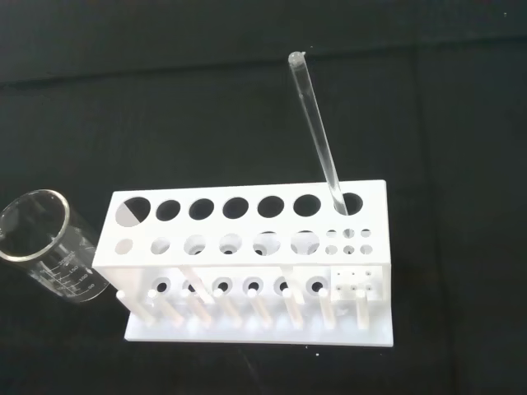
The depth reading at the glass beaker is 45 cm.
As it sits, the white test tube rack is 9 cm tall.
